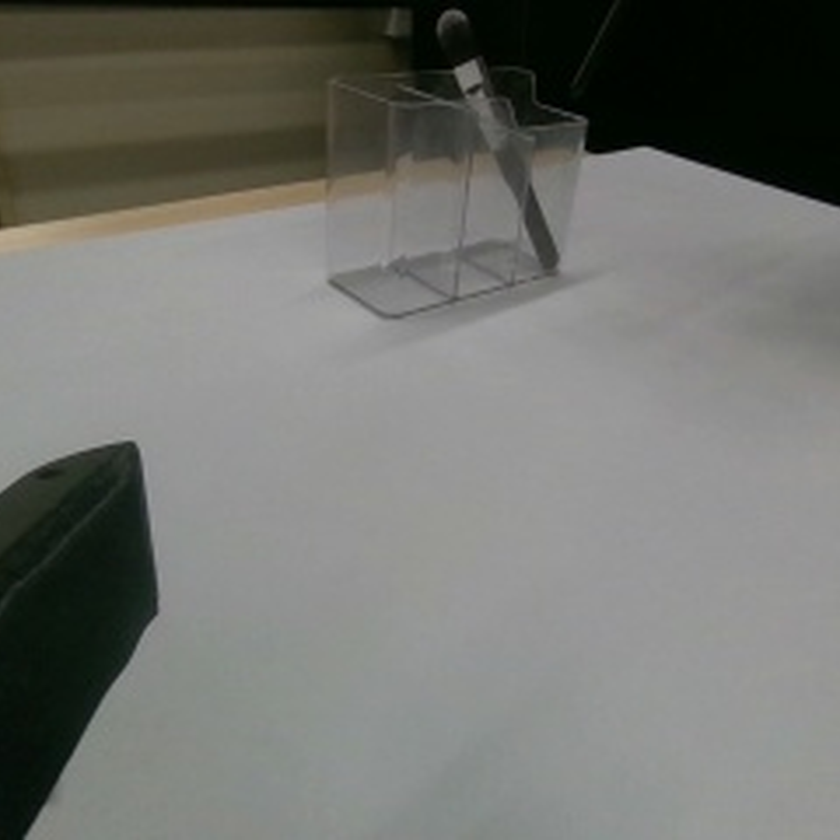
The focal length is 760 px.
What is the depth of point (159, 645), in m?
0.198
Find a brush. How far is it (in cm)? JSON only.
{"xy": [498, 148], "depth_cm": 35.6}
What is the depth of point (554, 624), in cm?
21.6
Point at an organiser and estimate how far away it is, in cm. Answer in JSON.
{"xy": [453, 197], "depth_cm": 35.4}
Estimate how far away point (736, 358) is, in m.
0.366
